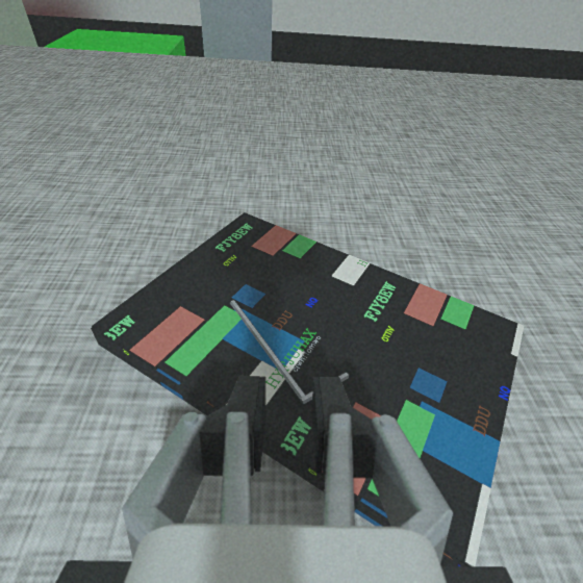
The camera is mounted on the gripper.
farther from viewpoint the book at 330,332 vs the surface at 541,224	The surface at 541,224.
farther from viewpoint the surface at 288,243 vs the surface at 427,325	The surface at 288,243.
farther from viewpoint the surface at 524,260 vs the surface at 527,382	The surface at 524,260.
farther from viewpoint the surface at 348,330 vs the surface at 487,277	The surface at 487,277.
